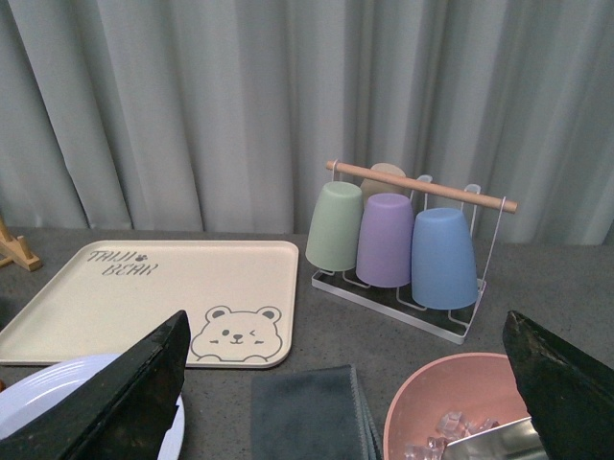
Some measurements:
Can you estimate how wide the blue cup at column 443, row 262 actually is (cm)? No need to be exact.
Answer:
Side to side, the width of the blue cup at column 443, row 262 is about 7 centimetres.
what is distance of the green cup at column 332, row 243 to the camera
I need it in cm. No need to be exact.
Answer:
The image puts the green cup at column 332, row 243 at a depth of 50 centimetres.
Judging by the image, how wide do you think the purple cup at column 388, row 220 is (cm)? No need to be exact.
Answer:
The width across the purple cup at column 388, row 220 works out to 6 centimetres.
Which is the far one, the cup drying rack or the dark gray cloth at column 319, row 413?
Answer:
Measured from the camera, the farther of the cup drying rack and the dark gray cloth at column 319, row 413 is the cup drying rack.
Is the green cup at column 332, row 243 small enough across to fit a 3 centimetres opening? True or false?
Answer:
False.
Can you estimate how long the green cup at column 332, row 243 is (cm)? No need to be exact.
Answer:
The estimate for the length of the green cup at column 332, row 243 is 12 centimetres.
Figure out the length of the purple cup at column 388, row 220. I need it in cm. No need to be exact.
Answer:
The physical length of the purple cup at column 388, row 220 comes to roughly 12 centimetres.
